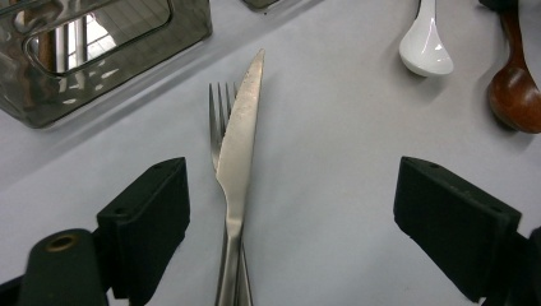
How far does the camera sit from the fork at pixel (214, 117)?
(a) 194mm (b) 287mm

(a)

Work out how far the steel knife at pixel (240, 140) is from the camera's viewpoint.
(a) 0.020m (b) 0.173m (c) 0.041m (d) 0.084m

(b)

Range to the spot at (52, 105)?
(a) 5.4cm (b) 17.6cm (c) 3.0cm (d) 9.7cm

(b)

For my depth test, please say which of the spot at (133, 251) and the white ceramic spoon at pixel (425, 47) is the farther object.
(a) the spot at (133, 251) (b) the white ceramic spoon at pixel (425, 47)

(b)

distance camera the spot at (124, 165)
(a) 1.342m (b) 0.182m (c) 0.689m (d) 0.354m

(b)

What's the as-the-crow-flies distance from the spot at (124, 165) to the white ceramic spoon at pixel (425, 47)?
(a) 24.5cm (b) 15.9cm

(a)

